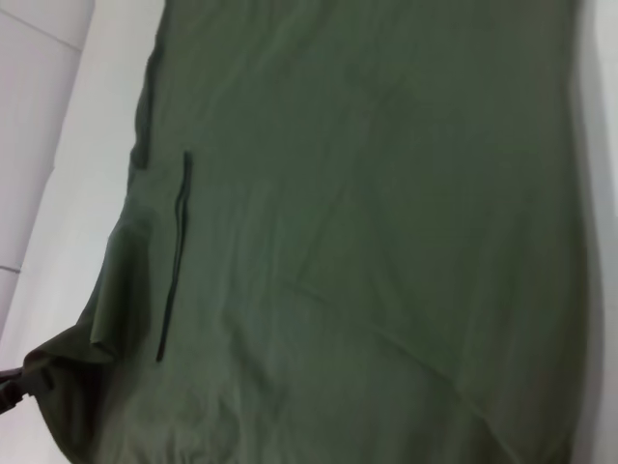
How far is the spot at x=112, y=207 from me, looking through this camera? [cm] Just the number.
64.9
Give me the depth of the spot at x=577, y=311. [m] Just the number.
0.214
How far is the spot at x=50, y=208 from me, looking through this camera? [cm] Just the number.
85.5
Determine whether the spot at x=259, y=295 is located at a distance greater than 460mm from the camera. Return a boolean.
False
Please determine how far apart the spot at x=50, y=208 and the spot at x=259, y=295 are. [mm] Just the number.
606
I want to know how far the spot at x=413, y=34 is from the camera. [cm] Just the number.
32.4
